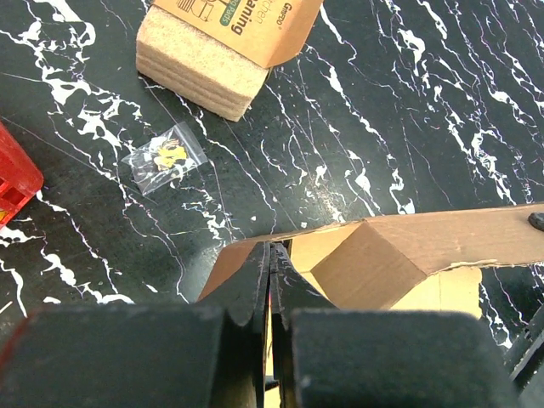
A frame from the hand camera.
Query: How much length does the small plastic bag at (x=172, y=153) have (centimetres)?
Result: approx. 6.1 centimetres
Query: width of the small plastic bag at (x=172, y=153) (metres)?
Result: approx. 0.039 metres
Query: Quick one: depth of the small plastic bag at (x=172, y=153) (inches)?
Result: approx. 10.8 inches
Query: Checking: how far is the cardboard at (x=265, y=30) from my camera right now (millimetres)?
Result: approx. 269 millimetres
